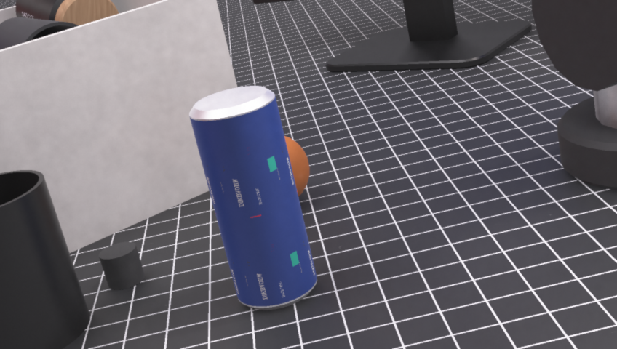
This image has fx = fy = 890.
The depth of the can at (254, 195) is 0.531 meters.
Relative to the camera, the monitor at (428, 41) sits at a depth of 1.105 meters.
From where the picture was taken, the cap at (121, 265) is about 0.630 meters away.
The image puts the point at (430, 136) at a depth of 0.806 meters.
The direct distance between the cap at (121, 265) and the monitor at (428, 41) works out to 0.598 meters.
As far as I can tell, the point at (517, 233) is 0.589 meters from the camera.
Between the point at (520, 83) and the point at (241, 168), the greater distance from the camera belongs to the point at (520, 83).
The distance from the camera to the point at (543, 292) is 0.513 meters.
